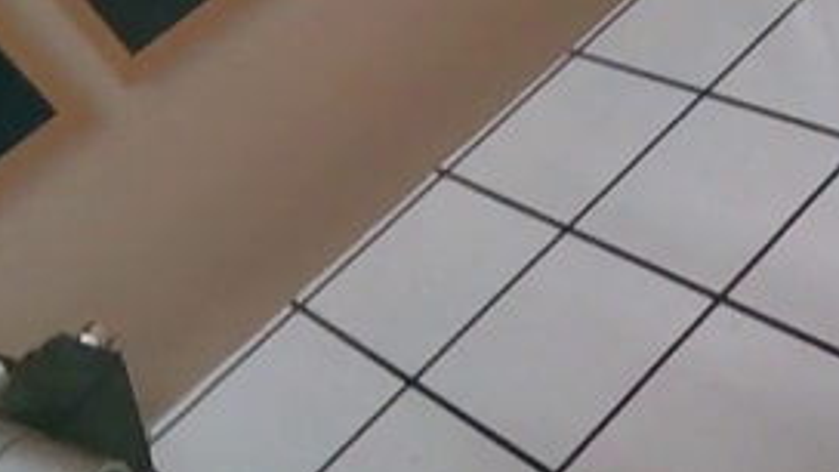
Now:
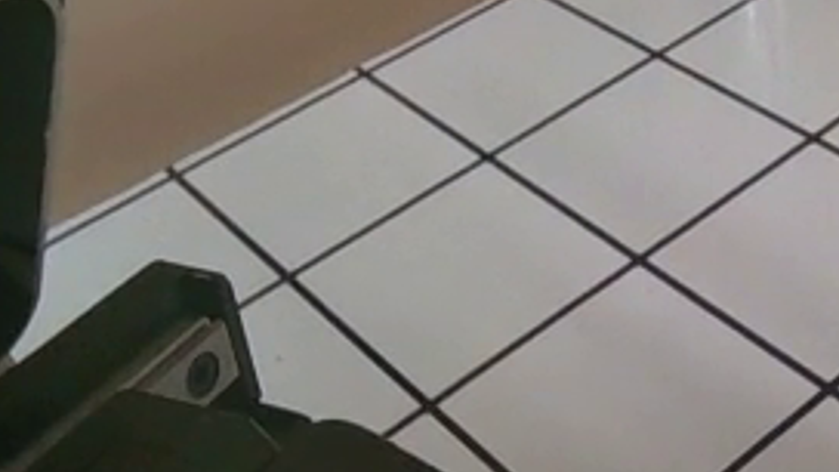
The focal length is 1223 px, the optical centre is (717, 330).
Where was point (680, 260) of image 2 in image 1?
[757, 290]
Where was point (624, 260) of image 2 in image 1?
[706, 302]
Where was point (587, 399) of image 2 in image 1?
[694, 442]
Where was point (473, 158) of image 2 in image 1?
[554, 233]
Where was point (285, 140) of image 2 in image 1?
[386, 252]
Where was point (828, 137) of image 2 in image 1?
out of view
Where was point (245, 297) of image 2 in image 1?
[378, 408]
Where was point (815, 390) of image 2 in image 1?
out of view
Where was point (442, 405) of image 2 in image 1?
out of view
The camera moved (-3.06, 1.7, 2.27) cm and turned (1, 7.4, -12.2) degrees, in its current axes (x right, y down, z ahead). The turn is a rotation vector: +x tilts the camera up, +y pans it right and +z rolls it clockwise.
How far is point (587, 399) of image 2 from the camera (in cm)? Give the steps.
Match in image 1: (694, 442)
Lens distortion: small
Corrected for the turn = (694, 442) rotated by (-1, -7.4, 12.2) degrees = (510, 440)
Shift in x = 510 - 587 = -77 px
Pixels from centre = 510 - 717 = -207 px
Depth = (focal length · move right - pixels from centre · move ahead) / shift = (1223 · (-3.06) - (-207) · 2.27) / (-77) = (-3742.38 - (-469.89)) / (-77) = -3272.49 / (-77) = 42.5 cm
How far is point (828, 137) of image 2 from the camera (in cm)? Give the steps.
Match in image 1: out of view, so can't triangulate
Estimated depth ≈ 52.3 cm
